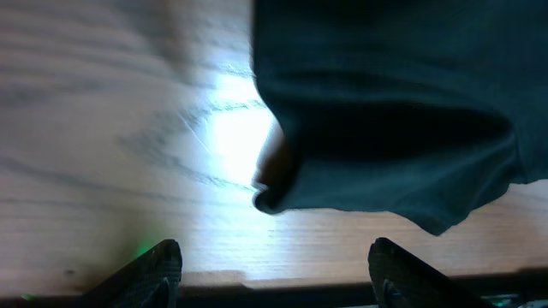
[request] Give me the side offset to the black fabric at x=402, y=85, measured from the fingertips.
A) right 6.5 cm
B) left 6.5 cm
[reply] A
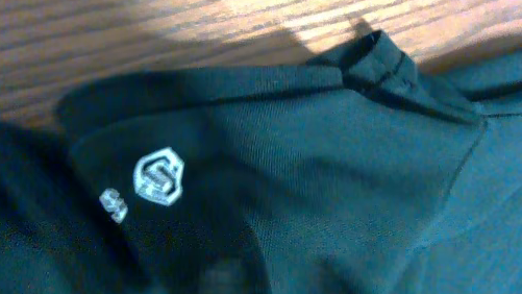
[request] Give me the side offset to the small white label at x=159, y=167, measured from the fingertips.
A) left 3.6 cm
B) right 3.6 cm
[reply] A
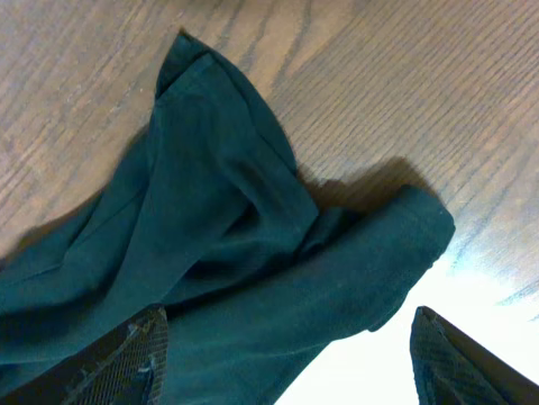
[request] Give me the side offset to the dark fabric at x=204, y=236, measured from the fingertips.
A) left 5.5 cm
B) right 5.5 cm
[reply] A
